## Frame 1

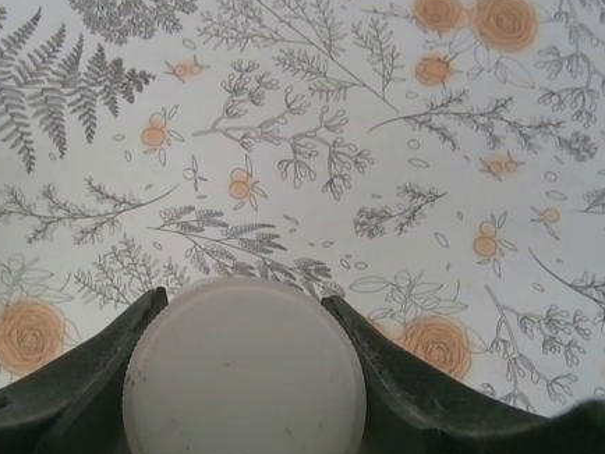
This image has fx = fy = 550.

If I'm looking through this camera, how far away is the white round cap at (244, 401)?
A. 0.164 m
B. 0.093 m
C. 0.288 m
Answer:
B
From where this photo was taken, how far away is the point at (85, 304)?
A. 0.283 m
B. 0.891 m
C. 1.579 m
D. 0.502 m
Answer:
A
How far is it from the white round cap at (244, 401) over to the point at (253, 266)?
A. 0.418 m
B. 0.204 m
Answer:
B
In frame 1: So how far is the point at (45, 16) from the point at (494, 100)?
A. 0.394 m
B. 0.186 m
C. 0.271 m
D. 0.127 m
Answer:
C
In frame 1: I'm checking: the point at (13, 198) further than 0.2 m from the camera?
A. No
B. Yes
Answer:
B
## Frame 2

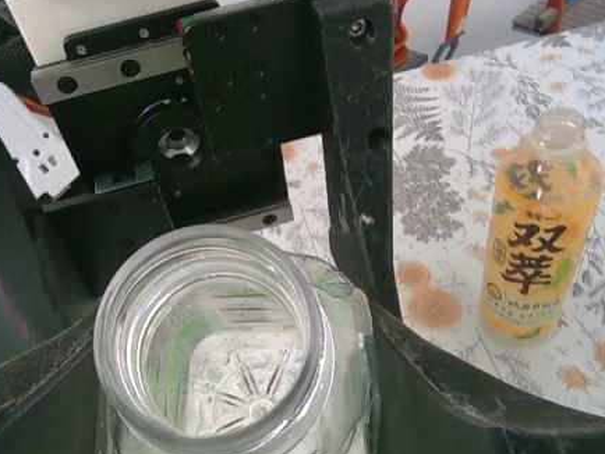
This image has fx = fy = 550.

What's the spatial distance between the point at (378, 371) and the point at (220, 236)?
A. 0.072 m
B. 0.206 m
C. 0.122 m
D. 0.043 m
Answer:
D
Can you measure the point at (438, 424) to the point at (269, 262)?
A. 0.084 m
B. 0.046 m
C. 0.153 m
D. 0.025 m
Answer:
B
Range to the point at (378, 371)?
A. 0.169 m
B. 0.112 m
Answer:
B
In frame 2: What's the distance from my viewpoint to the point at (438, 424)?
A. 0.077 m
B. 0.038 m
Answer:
A
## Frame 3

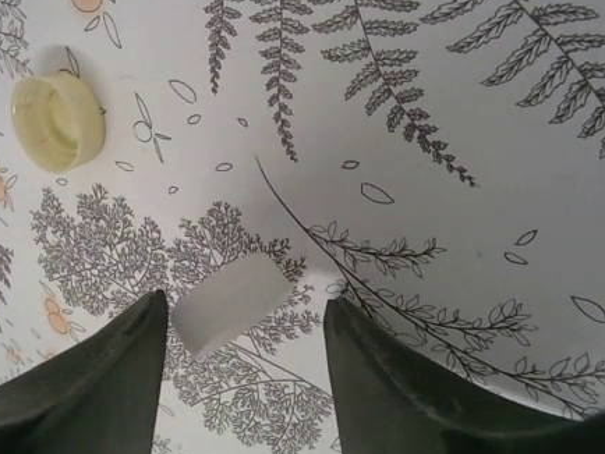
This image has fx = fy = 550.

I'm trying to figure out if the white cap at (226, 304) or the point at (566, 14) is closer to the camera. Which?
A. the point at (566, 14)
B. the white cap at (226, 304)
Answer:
A
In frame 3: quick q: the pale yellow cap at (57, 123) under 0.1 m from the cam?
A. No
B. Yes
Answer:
A
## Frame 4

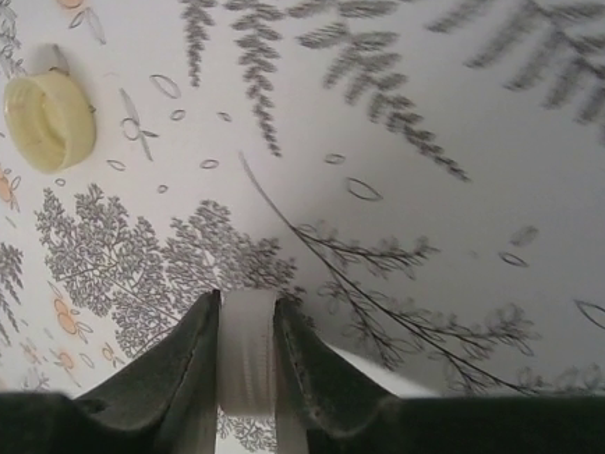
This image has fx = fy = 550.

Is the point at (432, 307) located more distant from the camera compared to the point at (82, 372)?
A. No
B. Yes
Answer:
A
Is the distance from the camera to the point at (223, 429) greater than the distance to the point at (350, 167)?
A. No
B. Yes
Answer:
B
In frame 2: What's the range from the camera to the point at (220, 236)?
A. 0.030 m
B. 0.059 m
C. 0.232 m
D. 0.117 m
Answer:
D
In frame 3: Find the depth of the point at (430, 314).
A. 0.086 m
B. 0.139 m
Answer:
B
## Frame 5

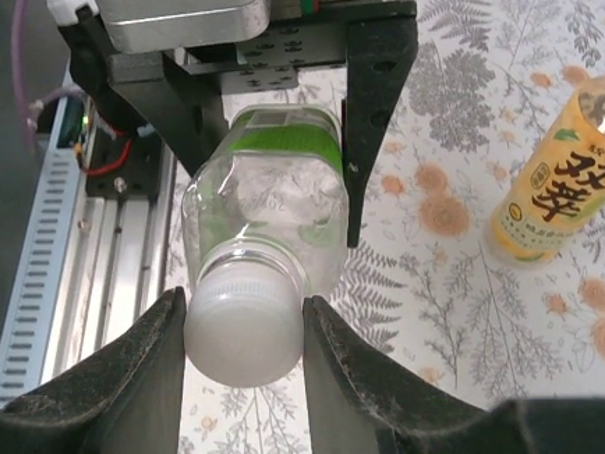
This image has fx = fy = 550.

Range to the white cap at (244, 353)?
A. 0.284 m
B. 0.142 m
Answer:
B
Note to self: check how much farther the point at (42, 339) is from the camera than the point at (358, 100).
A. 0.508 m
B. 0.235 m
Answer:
B
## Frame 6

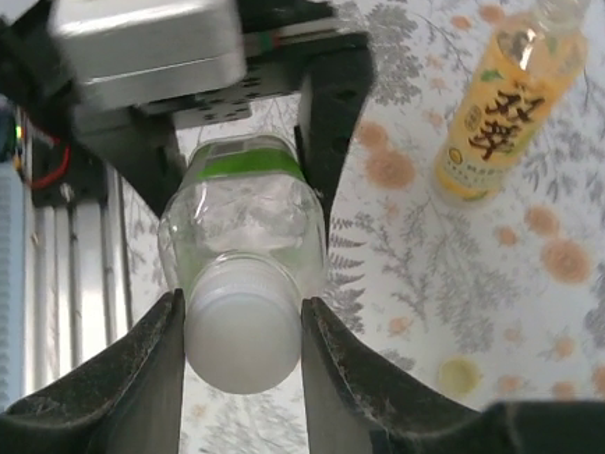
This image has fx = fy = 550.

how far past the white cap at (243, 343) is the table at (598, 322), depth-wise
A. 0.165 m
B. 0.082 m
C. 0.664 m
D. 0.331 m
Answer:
D
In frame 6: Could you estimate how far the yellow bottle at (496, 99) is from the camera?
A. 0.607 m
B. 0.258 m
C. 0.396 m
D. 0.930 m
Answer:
C
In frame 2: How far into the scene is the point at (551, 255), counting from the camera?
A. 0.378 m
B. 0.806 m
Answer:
A
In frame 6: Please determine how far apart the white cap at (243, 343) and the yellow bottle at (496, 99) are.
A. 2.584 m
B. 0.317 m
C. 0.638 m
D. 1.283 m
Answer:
B
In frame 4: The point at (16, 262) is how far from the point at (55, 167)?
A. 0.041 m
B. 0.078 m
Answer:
B
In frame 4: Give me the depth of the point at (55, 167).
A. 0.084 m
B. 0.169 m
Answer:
B
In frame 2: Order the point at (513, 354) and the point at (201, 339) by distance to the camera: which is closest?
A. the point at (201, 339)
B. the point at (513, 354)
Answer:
A
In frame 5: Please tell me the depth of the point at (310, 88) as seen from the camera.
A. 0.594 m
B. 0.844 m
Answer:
A
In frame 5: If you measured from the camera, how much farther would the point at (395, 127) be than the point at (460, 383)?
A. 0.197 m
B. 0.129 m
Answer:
B
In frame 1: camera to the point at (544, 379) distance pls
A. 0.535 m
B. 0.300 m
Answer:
B
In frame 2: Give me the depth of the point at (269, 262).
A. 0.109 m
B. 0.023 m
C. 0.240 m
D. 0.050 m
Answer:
A
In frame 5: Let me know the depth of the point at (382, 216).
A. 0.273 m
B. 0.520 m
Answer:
B
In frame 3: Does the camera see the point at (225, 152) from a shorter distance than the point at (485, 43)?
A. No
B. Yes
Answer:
A
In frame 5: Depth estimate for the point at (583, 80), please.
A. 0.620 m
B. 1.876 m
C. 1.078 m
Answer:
A
